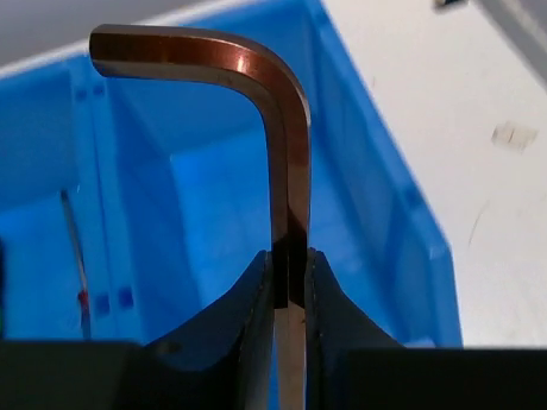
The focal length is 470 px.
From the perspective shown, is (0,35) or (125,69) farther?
(0,35)

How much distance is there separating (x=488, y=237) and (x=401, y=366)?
314 millimetres

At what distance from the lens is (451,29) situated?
0.41 metres

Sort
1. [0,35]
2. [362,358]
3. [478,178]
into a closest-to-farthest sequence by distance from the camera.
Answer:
[362,358] < [478,178] < [0,35]

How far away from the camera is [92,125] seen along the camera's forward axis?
0.27 m

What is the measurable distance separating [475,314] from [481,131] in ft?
0.49

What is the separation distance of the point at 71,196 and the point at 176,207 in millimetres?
94

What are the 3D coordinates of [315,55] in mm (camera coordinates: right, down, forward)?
(28, -99, 309)

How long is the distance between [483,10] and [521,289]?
272mm

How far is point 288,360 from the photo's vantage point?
5.57 inches

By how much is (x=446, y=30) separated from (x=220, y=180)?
9.70 inches

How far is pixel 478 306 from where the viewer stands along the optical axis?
292mm

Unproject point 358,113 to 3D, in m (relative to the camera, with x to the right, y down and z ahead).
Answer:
(0.046, -0.049, 0.249)

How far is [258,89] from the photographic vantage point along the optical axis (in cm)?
10.0

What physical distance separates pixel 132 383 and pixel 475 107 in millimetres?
385

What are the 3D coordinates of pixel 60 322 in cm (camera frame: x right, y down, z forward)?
(-14.7, 8.2, 33.2)

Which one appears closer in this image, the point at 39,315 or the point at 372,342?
the point at 372,342

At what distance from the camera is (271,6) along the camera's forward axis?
0.975ft

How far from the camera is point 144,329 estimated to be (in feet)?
0.68

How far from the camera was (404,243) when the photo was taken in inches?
9.12

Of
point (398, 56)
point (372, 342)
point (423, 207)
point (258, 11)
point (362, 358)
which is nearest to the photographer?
point (362, 358)

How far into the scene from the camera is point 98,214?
239 millimetres

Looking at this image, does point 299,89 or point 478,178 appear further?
point 478,178
